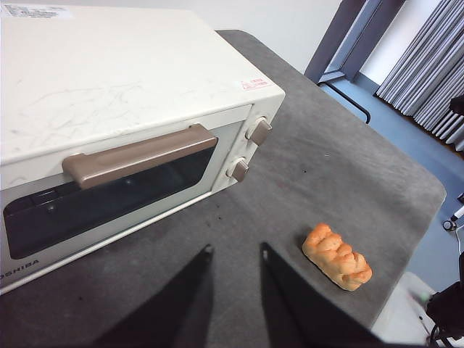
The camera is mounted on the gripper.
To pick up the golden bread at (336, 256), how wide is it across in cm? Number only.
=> 5.8
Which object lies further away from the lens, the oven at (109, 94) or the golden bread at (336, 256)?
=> golden bread
